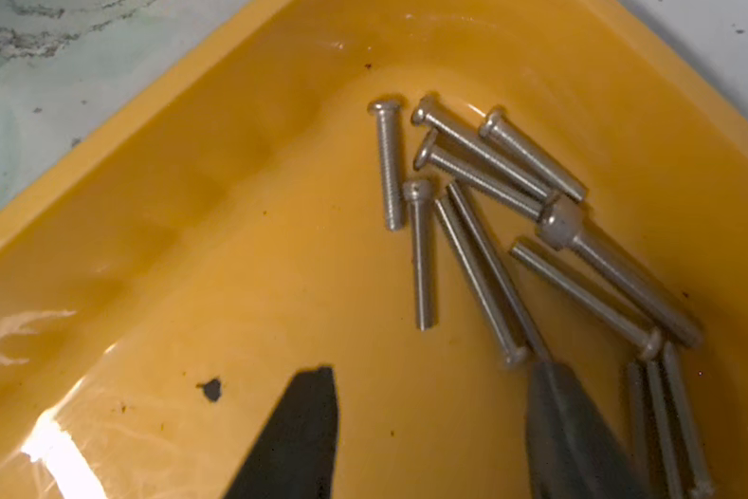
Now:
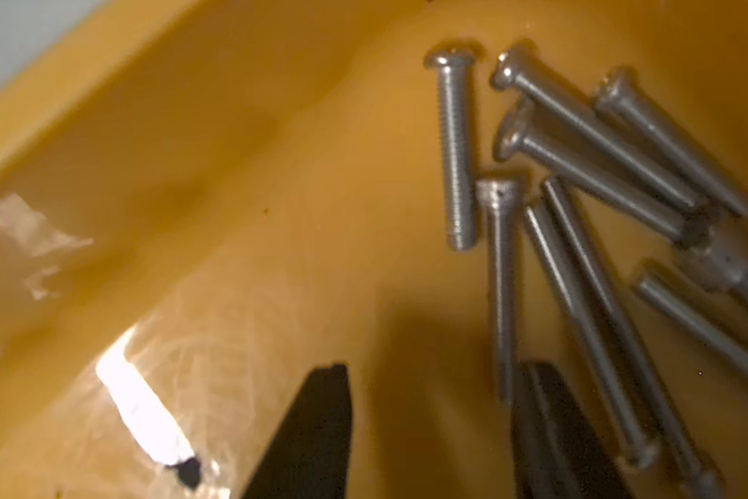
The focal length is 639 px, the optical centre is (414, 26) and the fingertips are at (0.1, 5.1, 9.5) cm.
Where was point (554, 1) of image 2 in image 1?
[449, 67]
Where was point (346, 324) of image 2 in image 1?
[319, 285]
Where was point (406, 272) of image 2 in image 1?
[358, 249]
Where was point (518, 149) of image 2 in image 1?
[428, 161]
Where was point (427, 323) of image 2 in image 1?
[373, 281]
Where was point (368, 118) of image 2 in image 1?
[331, 146]
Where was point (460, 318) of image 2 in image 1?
[395, 276]
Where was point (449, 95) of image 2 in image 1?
[384, 129]
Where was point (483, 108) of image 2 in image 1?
[406, 137]
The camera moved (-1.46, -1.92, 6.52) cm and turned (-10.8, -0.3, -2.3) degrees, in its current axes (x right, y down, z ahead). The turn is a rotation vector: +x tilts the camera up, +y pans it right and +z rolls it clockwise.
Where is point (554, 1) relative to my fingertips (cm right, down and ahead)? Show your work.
Match in image 1: (449, 67)
Lens distortion: small
Corrected for the turn = (449, 67) rotated by (10.8, 0.3, 2.3) degrees = (453, -52)
Parallax in x = 453 - 554 = -101 px
Pixels from centre = 453 - 414 = 39 px
Depth = (focal length × move right - pixels from centre × move ahead) / parallax = (639 × (-1.46) - 39 × 6.52) / (-101) = (-932.94 - 254.28) / (-101) = -1187.22 / (-101) = 11.8 cm
Right of the camera = (x - centre x) × depth / focal length = (554 - 414) × 11.8 / 639 = 2.6 cm
Down from the camera = (y - centre y) × depth / focal length = (1 - 26) × 11.8 / 639 = -0.5 cm
From the fingertips = (right, down, depth) - fingertips = (2.6, -0.5, 11.8) - (0.1, 5.1, 9.5) = (2.5, -5.6, 2.3) cm
Between the fingers? no
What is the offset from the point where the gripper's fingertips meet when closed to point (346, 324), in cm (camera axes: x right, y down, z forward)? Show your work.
Match in image 1: (319, 285)
Lens distortion: small
Corrected for the turn = (319, 285) rotated by (10.8, 0.3, 2.3) degrees = (320, 150)
Parallax in y = 150 - 324 = -174 px
Pixels from centre = 150 - 26 = 124 px
Depth = (focal length × move down - pixels from centre × move ahead) / parallax = (639 × (-1.92) - 124 × 6.52) / (-174) = (-1226.88 - 808.48) / (-174) = -2035.36 / (-174) = 11.7 cm
Right of the camera ≈ -1.3 cm
Down from the camera ≈ 5.1 cm
From the fingertips = (right, down, depth) - fingertips = (-1.3, 5.1, 11.7) - (0.1, 5.1, 9.5) = (-1.4, 0.0, 2.2) cm
Between the fingers? no
